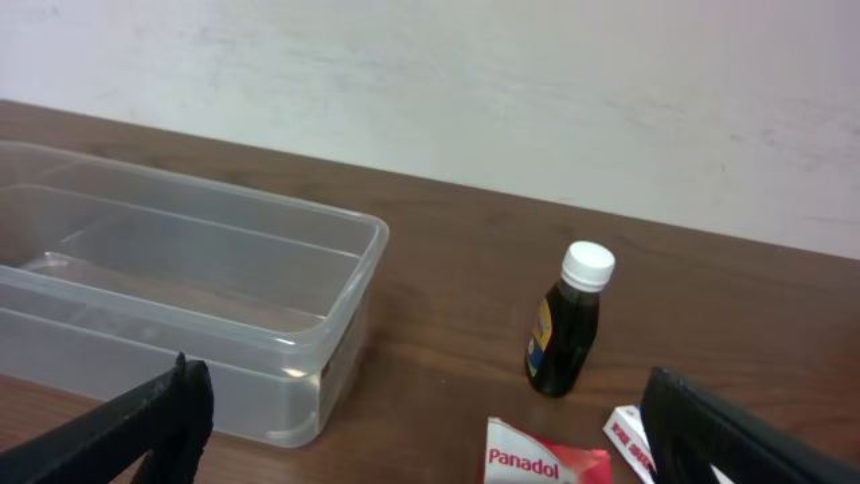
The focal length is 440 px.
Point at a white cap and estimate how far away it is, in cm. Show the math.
Position in the image: (589, 261)
Opposite edges: (564, 259), (610, 274)
Size in the image = sqrt((610 - 564)^2 + (274 - 259)^2) = 48 px
True size ≈ 2.9 cm
Depth = focal length * true size / size in the image = 440 * 2.9 / 48 = 26.6 cm
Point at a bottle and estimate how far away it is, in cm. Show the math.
Position in the image: (566, 324)
Opposite edges: (539, 309), (595, 327)
Size in the image = sqrt((595 - 539)^2 + (327 - 309)^2) = 59 px
True size ≈ 3.9 cm
Depth = focal length * true size / size in the image = 440 * 3.9 / 59 = 29.1 cm
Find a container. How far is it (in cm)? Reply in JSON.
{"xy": [163, 262], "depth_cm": 35.1}
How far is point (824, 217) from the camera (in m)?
0.557
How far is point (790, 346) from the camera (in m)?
0.404
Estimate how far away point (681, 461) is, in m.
0.083
